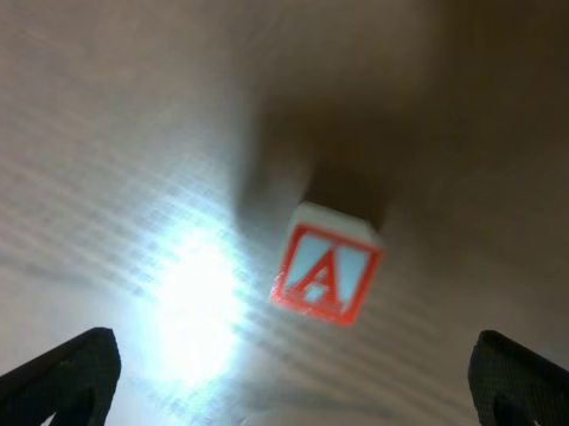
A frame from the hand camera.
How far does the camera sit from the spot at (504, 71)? Its depth is about 13.6 cm.
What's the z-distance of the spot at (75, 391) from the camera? 7.9 cm, roughly.
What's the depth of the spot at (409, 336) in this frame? Depth: 16.2 cm.
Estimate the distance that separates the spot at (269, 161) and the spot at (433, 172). That's roughly 6.3 cm.
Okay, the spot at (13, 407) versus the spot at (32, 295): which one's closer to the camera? That's the spot at (13, 407).
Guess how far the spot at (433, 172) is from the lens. Around 14.6 cm.
